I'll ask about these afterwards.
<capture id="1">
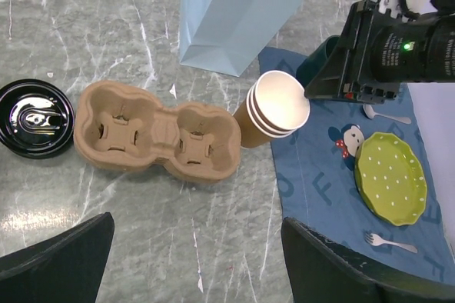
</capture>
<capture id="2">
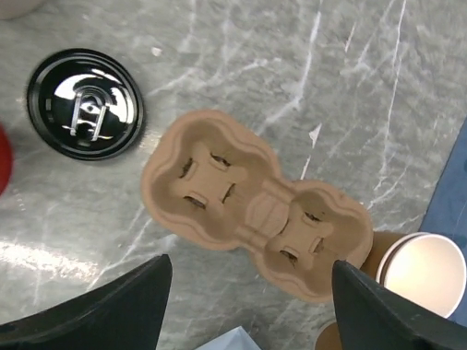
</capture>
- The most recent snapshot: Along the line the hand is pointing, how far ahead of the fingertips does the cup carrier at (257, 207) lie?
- 12.9 centimeters
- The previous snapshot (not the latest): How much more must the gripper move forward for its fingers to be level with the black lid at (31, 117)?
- 20.8 centimeters
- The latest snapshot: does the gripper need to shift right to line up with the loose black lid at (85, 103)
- No
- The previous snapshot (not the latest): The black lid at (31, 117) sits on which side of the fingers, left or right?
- Left
